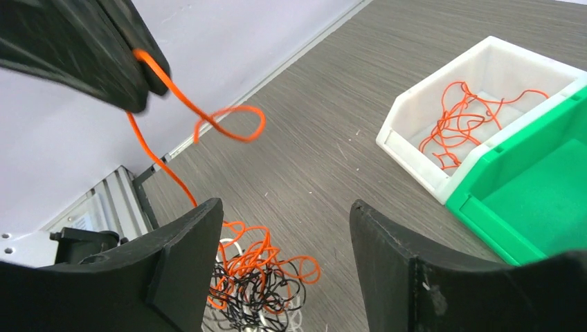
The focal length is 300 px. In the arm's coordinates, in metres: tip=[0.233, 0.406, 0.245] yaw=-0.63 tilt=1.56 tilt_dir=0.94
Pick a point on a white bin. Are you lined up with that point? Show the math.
White bin: at (502, 69)
Where the gripper would land if lowered vertically: (359, 314)
Error right in the picture ≈ 0.223 m
Error up in the picture ≈ 0.242 m
Picture right, in the arm's axes = (cos(yaw), sin(yaw)) = (cos(-0.63), sin(-0.63)) = (0.808, -0.589)
Picture up, in the arm's axes = (-sin(yaw), cos(yaw)) = (0.589, 0.808)
Move = error right × picture right + error up × picture up = 0.223 × (0.808, -0.589) + 0.242 × (0.589, 0.808) = (0.323, 0.064) m
Target = tip + move = (0.233, 0.406) + (0.323, 0.064) = (0.556, 0.470) m
Distance to move = √(0.323² + 0.064²) = 0.329 m
Lined up (within 0.02 m)? 0.329 ≥ 0.02, so no
